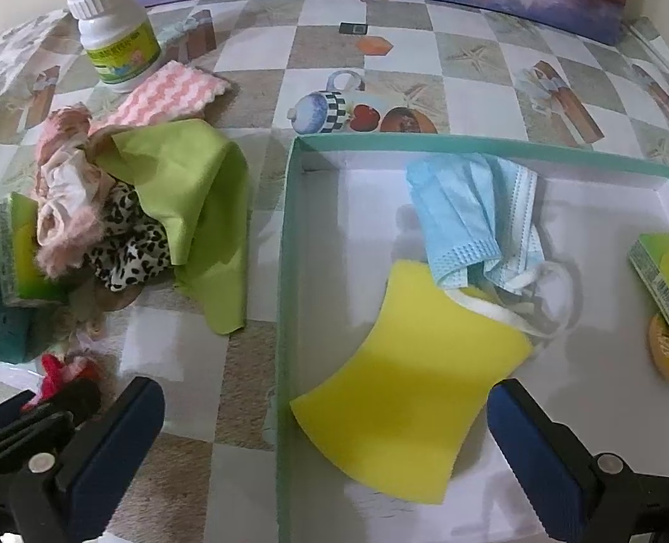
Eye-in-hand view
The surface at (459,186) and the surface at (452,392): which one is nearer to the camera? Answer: surface at (452,392)
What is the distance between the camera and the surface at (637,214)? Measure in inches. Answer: 8.7
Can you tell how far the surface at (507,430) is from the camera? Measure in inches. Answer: 3.7
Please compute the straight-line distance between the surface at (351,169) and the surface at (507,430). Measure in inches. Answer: 7.0
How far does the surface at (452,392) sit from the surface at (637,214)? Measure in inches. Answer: 8.2
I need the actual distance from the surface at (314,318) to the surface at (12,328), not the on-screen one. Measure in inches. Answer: 7.3
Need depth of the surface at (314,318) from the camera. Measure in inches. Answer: 7.7
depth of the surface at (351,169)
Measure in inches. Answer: 9.1
